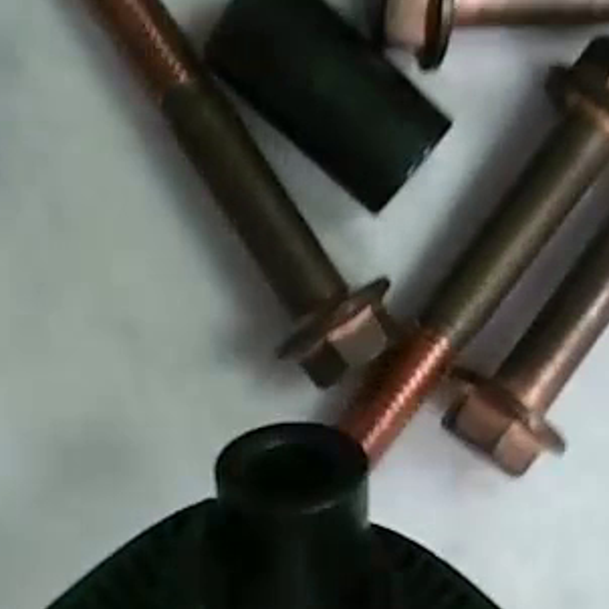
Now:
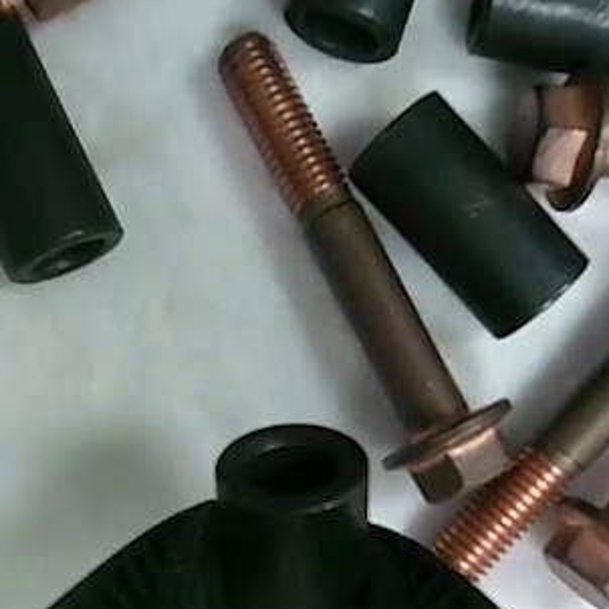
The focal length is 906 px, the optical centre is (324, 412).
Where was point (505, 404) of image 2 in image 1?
[383, 282]
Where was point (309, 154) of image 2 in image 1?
[163, 43]
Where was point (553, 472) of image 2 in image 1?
[441, 345]
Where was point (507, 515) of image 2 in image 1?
[401, 392]
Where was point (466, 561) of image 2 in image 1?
[367, 441]
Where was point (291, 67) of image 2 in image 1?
out of view
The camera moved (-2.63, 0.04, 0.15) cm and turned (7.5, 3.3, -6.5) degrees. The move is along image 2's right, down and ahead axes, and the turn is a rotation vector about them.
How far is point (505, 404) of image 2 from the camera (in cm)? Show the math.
Same point in image 1: (383, 282)
Lens distortion: small
With the camera's turn undone = (383, 282) rotated by (-7.5, -3.3, 6.5) degrees = (338, 406)
Shift in x = 338 − 505 = -167 px
Pixels from centre = 338 − 324 = 14 px
Depth = (focal length × move right − pixels from centre × move ahead) ÷ shift = (906 × (-2.63) − 14 × 0.15) ÷ (-167) = (-2382.78 − 2.1) ÷ (-167) = -2384.88 ÷ (-167) = 14.3 cm
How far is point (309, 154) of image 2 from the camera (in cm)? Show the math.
Same point in image 1: (163, 43)
Lens distortion: small
With the camera's turn undone = (163, 43) rotated by (-7.5, -3.3, 6.5) degrees = (152, 154)
Shift in x = 152 − 309 = -157 px
Pixels from centre = 152 − 324 = -172 px
Depth = (focal length × move right − pixels from centre × move ahead) ÷ shift = (906 × (-2.63) − (-172) × 0.15) ÷ (-157) = (-2382.78 − (-25.8)) ÷ (-157) = -2356.98 ÷ (-157) = 15.0 cm
